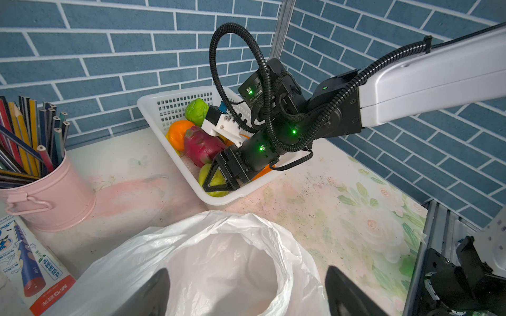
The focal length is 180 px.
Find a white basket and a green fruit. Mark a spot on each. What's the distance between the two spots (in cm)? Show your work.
White basket: pixel (162, 108), depth ≈ 47.2 cm
Green fruit: pixel (197, 108), depth ≈ 44.2 cm
Gap in the image plane ≈ 10.3 cm
Depth gap = 47.2 − 44.2 = 3.0 cm
Distance = √(gap in the image plane² + depth gap²) = √(10.3² + 3.0²) = 10.7 cm
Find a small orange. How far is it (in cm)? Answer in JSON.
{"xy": [174, 136], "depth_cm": 43.5}
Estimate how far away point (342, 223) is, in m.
0.445
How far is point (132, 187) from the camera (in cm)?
39.6
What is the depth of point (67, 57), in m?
0.355
